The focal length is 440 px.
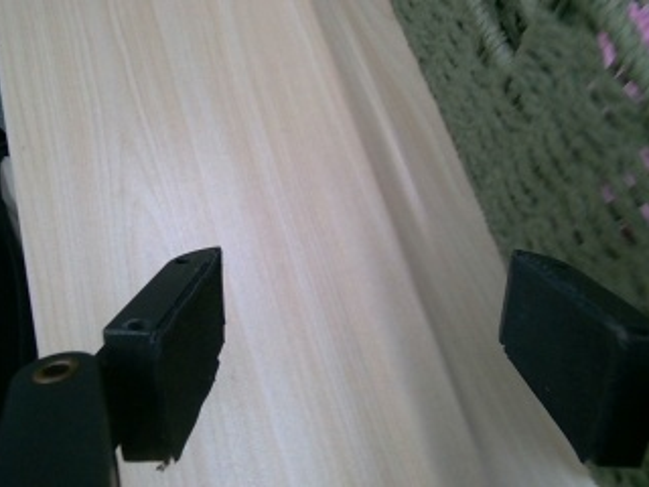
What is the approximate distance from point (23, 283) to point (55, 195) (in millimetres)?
101

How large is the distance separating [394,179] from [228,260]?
0.095 m

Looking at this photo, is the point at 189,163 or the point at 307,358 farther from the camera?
the point at 189,163

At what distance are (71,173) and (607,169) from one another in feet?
0.836

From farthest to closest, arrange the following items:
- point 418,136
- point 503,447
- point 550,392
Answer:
point 418,136 > point 503,447 > point 550,392

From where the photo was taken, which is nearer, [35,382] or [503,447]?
[35,382]

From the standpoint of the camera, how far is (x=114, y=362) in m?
0.069

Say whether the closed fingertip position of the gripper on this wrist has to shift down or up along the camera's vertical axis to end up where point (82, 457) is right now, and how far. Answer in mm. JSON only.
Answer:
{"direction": "down", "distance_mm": 18}

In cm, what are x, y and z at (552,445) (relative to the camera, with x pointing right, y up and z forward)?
(9.9, -8.7, 19.1)

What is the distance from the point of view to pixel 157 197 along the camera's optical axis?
238mm

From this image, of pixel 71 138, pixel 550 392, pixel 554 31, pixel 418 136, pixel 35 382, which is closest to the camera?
pixel 35 382

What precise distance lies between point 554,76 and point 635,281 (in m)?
0.063

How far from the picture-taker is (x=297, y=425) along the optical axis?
20.3cm

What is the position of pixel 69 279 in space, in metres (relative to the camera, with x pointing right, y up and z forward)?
(-0.135, -0.019, 0.232)

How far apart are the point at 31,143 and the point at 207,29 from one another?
124 mm

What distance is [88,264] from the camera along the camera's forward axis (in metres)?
0.232

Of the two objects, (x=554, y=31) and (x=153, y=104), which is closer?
(x=554, y=31)

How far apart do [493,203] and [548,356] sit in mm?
127

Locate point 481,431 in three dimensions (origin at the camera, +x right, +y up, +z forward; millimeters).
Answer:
(69, -83, 195)

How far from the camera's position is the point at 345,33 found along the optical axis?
0.250 meters

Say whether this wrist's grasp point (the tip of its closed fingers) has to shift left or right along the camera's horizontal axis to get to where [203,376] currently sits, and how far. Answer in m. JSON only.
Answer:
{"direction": "left", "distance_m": 0.031}

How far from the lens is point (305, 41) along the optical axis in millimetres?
252

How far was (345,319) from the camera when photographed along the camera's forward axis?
21.2 cm

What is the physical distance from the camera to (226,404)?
20.8 centimetres

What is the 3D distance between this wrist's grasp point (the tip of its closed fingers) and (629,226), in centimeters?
7.6

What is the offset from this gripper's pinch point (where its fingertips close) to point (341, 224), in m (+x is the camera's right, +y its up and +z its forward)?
(0.001, 0.016, 0.111)

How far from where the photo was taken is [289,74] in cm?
24.8
